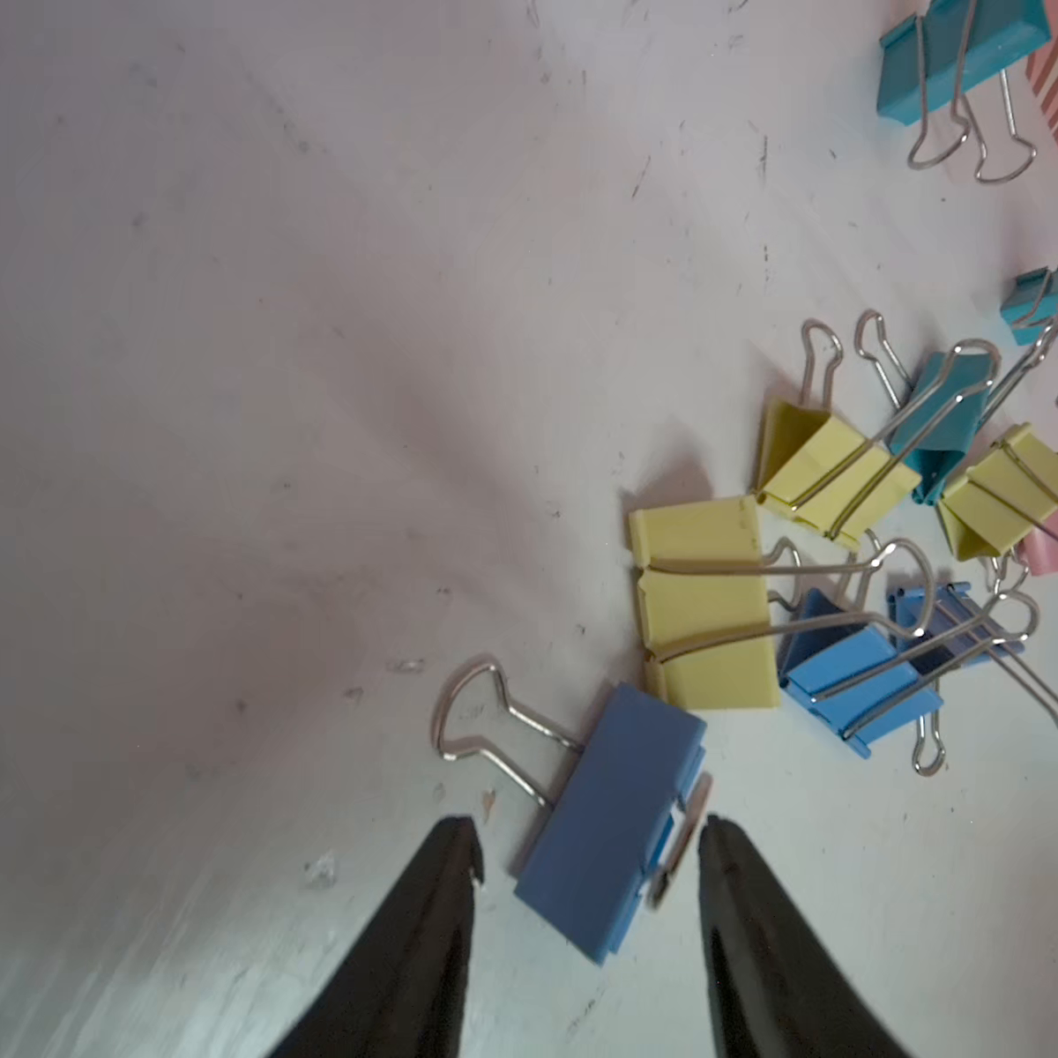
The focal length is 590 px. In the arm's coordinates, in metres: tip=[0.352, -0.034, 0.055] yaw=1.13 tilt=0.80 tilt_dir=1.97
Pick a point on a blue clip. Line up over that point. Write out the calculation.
Blue clip: at (589, 872)
Going straight down, the gripper lands at: (471, 779)
Error right in the picture: about 0.021 m
Error up in the picture: about -0.018 m
Picture right, in the arm's axes = (cos(yaw), sin(yaw)) = (cos(1.13), sin(1.13)) = (0.427, 0.904)
Picture up, in the arm's axes = (-sin(yaw), cos(yaw)) = (-0.904, 0.427)
Move = error right * picture right + error up * picture up = 0.021 * (0.427, 0.904) + (-0.018) * (-0.904, 0.427) = (0.025, 0.011) m
Goal = tip + move = (0.352, -0.034) + (0.025, 0.011) = (0.377, -0.023) m
Length of the move = sqrt(0.025^2 + 0.011^2) = 0.027 m
Lined up already (within 0.02 m)? 0.027 >= 0.02, so no
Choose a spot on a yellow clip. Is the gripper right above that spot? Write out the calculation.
Yellow clip: at (1017, 487)
Going straight down, the gripper lands at: (471, 779)
Error right in the picture: about 0.222 m
Error up in the picture: about 0.075 m
Picture right, in the arm's axes = (cos(yaw), sin(yaw)) = (cos(1.13), sin(1.13)) = (0.427, 0.904)
Picture up, in the arm's axes = (-sin(yaw), cos(yaw)) = (-0.904, 0.427)
Move = error right * picture right + error up * picture up = 0.222 * (0.427, 0.904) + 0.075 * (-0.904, 0.427) = (0.027, 0.233) m
Goal = tip + move = (0.352, -0.034) + (0.027, 0.233) = (0.379, 0.199) m
Length of the move = sqrt(0.027^2 + 0.233^2) = 0.235 m
Lined up (within 0.02 m)? 0.235 >= 0.02, so no
